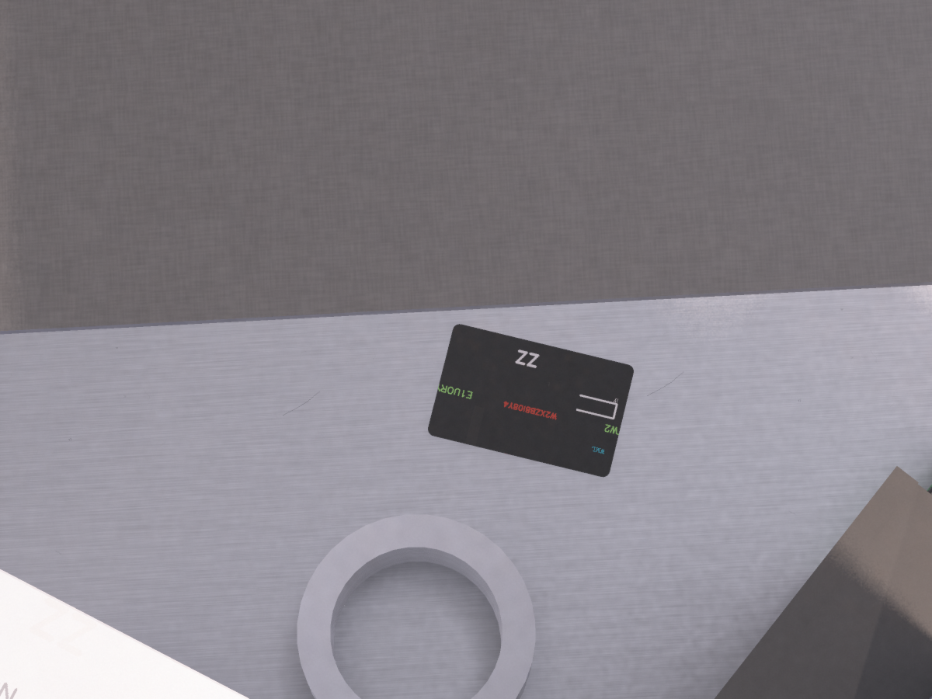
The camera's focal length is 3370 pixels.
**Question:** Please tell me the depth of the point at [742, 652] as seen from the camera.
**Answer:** ~1.53 metres

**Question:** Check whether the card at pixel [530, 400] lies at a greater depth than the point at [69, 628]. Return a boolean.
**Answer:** True

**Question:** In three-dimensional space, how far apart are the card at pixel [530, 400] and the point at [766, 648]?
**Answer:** ~0.33 metres

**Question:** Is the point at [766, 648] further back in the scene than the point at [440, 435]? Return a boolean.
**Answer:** False

